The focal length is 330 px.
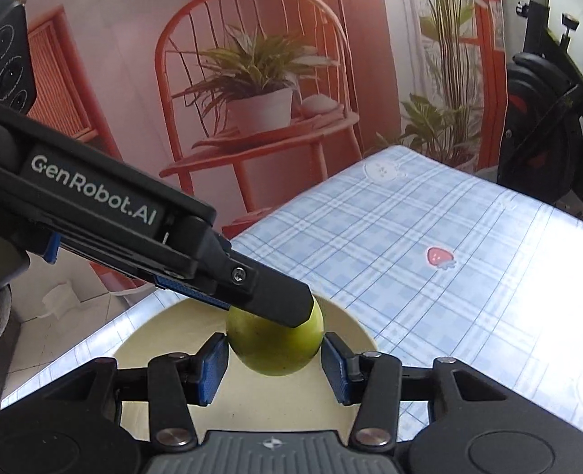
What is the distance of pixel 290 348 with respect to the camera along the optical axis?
132 millimetres

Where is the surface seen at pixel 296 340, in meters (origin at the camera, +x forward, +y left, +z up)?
(0.132, -0.002, -0.041)

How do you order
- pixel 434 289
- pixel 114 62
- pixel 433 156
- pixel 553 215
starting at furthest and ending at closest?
1. pixel 433 156
2. pixel 114 62
3. pixel 553 215
4. pixel 434 289

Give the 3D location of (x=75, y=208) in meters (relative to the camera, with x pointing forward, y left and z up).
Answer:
(0.080, 0.058, 0.008)

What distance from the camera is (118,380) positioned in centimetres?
7.8

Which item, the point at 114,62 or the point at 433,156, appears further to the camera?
the point at 433,156

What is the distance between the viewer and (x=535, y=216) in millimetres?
289

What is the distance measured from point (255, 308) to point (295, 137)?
636 mm

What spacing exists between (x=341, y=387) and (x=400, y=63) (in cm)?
76.9

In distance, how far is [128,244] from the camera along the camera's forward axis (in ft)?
0.29

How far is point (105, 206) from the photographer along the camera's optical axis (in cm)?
8.5

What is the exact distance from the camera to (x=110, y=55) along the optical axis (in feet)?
1.71

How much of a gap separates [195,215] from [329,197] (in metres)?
0.29

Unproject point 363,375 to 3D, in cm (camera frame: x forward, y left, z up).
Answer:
(9.5, -2.2, -4.1)

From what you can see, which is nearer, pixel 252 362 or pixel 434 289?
pixel 252 362

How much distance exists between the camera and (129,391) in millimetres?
79

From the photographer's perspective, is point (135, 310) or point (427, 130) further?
point (427, 130)

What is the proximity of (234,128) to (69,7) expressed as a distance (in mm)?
439

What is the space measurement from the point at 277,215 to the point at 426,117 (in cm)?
59.9

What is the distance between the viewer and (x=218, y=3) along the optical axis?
52.7 centimetres

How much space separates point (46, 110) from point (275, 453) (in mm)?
739

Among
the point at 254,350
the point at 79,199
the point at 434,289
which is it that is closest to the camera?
the point at 79,199

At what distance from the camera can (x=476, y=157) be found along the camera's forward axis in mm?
866
